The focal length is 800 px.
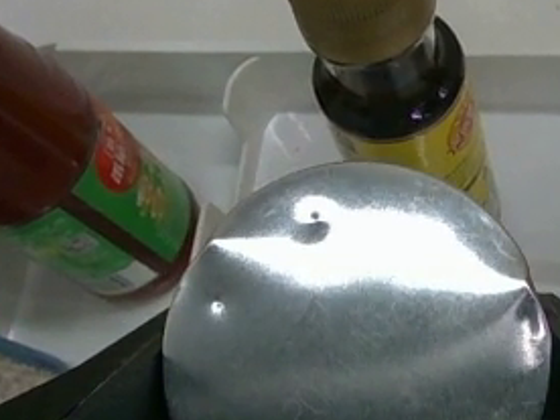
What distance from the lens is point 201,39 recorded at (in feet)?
1.142

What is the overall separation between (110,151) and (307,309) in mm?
144

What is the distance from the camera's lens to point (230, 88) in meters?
0.289

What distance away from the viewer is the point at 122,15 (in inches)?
14.40

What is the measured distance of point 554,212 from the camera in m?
0.268

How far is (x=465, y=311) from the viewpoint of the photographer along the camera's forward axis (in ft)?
0.356

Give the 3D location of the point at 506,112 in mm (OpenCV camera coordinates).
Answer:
(83, -36, 287)

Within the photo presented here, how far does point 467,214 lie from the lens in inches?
4.54

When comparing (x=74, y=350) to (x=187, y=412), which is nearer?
(x=187, y=412)

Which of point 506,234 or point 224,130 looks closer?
point 506,234

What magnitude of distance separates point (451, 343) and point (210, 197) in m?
0.211

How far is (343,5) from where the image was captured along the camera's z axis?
0.146 m

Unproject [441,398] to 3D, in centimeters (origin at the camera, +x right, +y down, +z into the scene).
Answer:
(2.2, 2.5, 10.6)

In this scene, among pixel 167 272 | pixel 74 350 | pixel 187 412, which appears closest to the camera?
pixel 187 412

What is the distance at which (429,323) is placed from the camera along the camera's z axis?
0.109 m

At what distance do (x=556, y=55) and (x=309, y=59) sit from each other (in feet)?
0.281

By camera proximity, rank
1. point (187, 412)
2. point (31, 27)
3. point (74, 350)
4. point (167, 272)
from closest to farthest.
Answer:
point (187, 412) < point (167, 272) < point (74, 350) < point (31, 27)

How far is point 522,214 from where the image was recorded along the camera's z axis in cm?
27.1

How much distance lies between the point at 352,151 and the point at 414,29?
0.047m

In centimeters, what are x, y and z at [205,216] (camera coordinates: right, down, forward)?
(-2.4, 0.2, 27.0)

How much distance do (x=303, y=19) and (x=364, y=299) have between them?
0.066 metres

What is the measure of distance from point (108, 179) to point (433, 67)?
0.109 m
